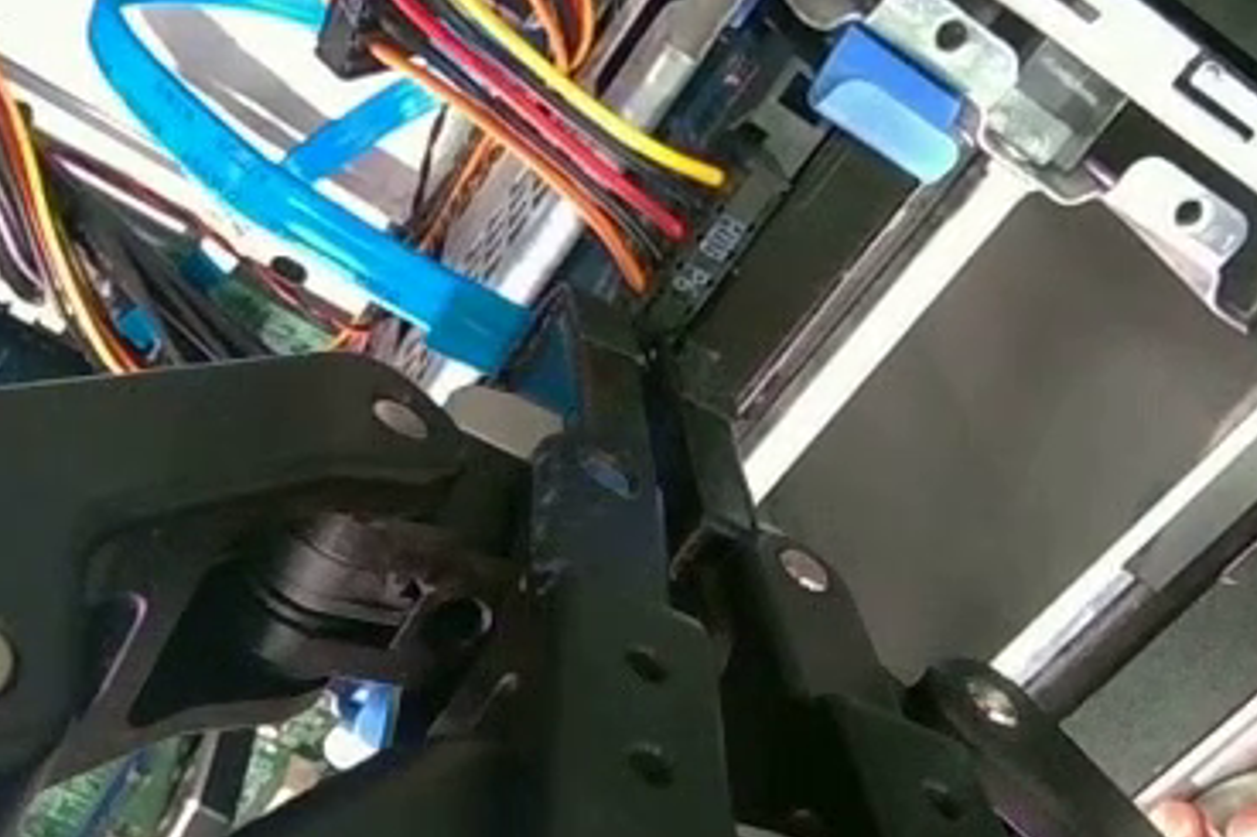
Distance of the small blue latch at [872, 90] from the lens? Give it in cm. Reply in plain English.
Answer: The camera sees the small blue latch at [872, 90] at a depth of 14.3 centimetres.
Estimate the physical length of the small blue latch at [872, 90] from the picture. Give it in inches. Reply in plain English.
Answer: From one end to the other, the small blue latch at [872, 90] is roughly 0.7 inches.
